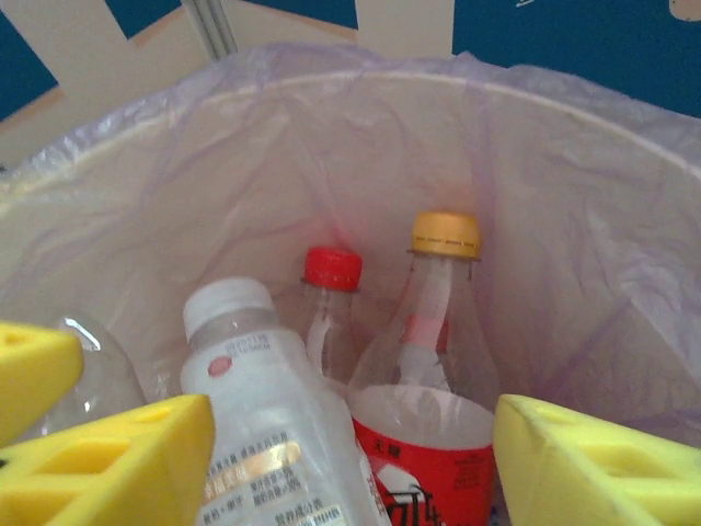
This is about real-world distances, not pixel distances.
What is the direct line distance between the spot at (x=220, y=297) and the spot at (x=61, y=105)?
52.6 cm
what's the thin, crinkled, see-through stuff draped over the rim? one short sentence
It's a translucent plastic bag lining the container.
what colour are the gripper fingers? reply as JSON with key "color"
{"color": "yellow"}
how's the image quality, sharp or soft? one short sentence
The image is a bit soft and grainy, and the gripper fingers up close are blurry.
